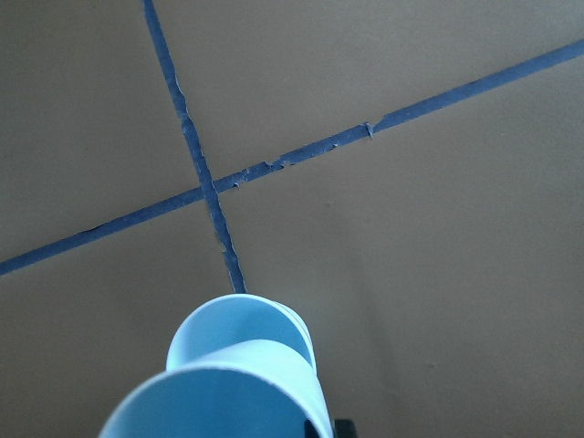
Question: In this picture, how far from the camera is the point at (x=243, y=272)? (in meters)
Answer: 0.298

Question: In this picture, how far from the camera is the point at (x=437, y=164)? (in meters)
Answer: 0.289

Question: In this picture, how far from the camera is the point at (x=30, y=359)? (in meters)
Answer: 0.312

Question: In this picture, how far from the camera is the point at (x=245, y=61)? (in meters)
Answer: 0.318

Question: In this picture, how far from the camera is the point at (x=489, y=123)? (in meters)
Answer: 0.288

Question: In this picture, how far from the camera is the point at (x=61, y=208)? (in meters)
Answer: 0.323

